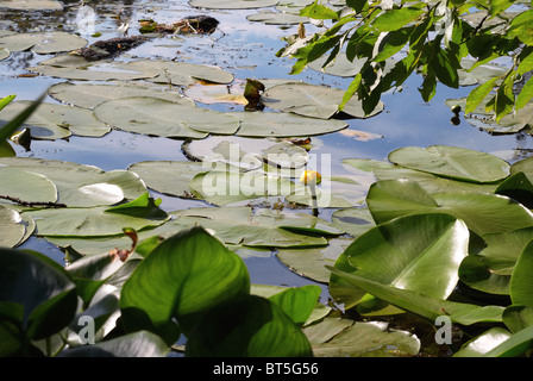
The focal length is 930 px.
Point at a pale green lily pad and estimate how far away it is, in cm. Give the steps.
Location: (259, 226)
Opposite edges: (173, 216), (340, 233)
Size in the image = sqrt((340 - 173)**2 + (233 - 216)**2) = 168 px
True size ~ 28.1 cm
Depth = focal length * true size / size in the image = 930 * 28.1 / 168 = 155.6 cm
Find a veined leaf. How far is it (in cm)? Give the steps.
Location: (396, 18)
Opposite edges: (372, 25), (424, 11)
Size in the image = sqrt((424 - 372)**2 + (25 - 11)**2) = 54 px
True size ~ 7.5 cm
Depth = focal length * true size / size in the image = 930 * 7.5 / 54 = 129.2 cm
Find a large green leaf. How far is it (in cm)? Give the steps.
Location: (424, 301)
Opposite edges: (328, 267), (501, 320)
Size in the image = sqrt((501 - 328)**2 + (320 - 267)**2) = 181 px
True size ~ 24.0 cm
Depth = focal length * true size / size in the image = 930 * 24.0 / 181 = 123.3 cm
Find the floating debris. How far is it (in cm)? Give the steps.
Location: (181, 25)
Opposite edges: (139, 27), (218, 24)
Size in the image = sqrt((218 - 139)**2 + (27 - 24)**2) = 79 px
True size ~ 28.0 cm
Depth = focal length * true size / size in the image = 930 * 28.0 / 79 = 329.6 cm
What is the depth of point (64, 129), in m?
2.008
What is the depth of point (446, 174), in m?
1.774
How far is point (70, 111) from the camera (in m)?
2.105
